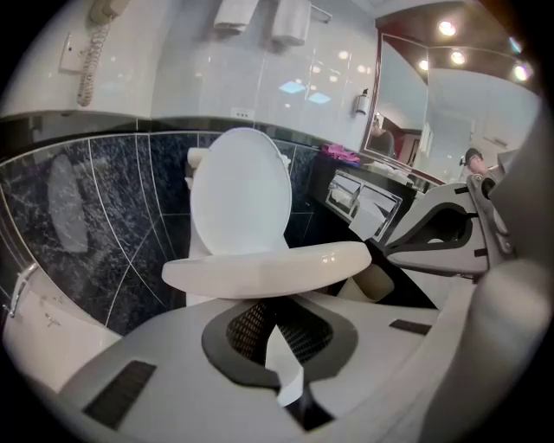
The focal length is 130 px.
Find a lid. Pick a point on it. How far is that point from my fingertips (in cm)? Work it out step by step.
Where the fingertips would meet: at (283, 279), depth ≈ 11.0 cm
Lid: at (241, 197), depth ≈ 44.0 cm
Ahead = object depth − fingertip depth = 44.0 − 11.0 = 33.0 cm
Right of the fingertips ≈ -12.4 cm
Down from the fingertips ≈ -12.9 cm
Straight-line distance = √(ahead² + right² + down²) = √(33.0² + (-12.4)² + (-12.9)²) = 37.5 cm
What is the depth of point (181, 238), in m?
0.691
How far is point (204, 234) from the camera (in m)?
0.424
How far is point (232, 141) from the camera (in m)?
0.366
